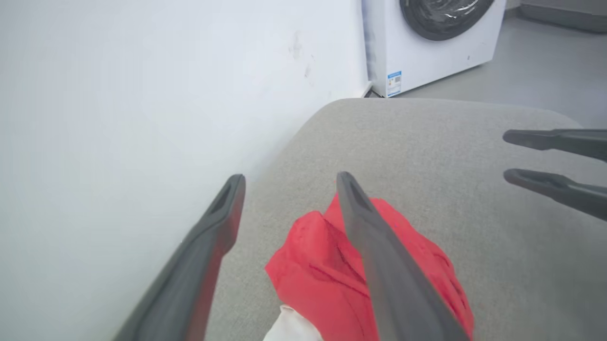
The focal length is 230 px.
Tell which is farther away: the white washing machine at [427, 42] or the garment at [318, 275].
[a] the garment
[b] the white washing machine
b

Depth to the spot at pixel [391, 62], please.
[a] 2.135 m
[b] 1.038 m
b

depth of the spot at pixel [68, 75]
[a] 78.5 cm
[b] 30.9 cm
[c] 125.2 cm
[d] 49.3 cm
b

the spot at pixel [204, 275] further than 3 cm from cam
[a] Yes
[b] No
a

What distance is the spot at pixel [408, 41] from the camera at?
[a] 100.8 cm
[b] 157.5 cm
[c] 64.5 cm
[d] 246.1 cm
a

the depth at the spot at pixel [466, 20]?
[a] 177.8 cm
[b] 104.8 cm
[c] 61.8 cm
b

